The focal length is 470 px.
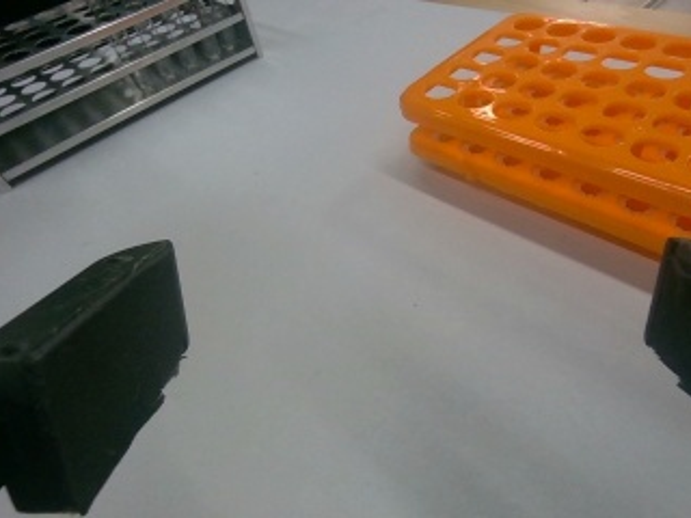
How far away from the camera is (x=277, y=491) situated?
0.567 feet

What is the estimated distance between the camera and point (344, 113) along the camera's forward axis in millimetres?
352

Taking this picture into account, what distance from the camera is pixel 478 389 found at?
7.21 inches

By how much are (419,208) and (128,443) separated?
21.2cm

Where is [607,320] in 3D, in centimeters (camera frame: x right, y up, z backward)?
(11.2, -2.6, -19.1)

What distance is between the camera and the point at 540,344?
0.190 m

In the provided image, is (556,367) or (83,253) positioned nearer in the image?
(556,367)

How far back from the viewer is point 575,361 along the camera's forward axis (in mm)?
182

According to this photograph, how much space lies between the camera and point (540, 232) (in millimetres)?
233

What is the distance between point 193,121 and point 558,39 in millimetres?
275

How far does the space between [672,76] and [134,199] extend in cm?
32.9

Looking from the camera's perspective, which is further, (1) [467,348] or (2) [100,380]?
(1) [467,348]

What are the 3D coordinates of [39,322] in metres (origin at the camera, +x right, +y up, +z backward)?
(-0.040, -0.008, -0.065)

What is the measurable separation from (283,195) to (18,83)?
0.240 m

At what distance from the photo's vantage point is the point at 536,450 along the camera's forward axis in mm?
162

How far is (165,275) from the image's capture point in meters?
0.084

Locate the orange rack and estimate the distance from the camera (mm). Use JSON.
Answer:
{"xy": [657, 130], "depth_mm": 194}

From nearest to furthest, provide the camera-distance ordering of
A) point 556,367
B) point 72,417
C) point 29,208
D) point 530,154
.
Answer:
1. point 72,417
2. point 556,367
3. point 530,154
4. point 29,208
